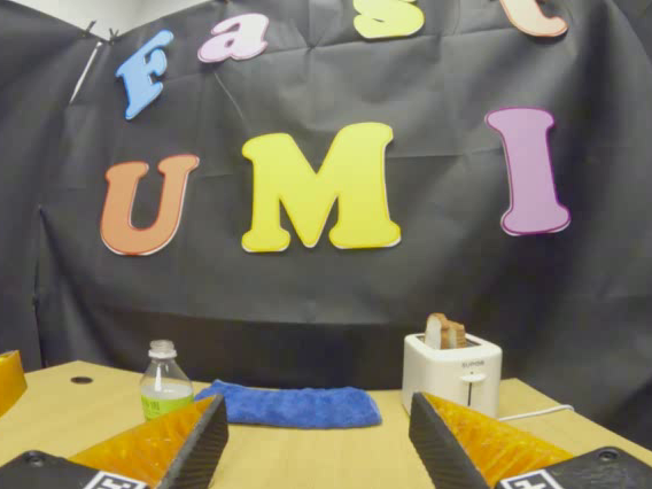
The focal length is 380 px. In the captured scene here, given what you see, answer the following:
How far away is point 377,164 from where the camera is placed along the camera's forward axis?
76.8 cm

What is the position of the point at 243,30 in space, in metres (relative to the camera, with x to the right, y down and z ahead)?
(-0.256, -0.764, 0.946)

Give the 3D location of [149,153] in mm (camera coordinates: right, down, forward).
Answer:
(-504, -296, 931)

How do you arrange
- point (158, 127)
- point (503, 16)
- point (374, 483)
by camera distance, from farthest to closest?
point (158, 127) → point (503, 16) → point (374, 483)

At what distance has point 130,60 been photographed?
1056 mm

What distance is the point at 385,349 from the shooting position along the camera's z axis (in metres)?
0.719

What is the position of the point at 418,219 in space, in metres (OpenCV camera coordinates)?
(0.189, -0.057, 0.730)

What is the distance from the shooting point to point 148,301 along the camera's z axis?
834mm

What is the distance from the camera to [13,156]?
0.820 metres

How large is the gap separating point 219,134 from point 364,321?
0.636m

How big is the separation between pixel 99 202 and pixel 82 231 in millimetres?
111

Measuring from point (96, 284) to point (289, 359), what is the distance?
59.5cm

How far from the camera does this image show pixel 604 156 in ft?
1.981

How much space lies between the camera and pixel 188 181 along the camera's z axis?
2.874 ft

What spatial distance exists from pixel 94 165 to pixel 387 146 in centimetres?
89.2

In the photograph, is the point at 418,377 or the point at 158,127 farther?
the point at 158,127

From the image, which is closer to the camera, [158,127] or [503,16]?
[503,16]

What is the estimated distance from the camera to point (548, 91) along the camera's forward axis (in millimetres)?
655

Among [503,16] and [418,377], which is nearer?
[418,377]

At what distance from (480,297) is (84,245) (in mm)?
1042

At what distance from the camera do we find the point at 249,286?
2.603 feet

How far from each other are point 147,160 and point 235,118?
295 mm

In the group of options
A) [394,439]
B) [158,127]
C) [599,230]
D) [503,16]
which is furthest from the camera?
[158,127]
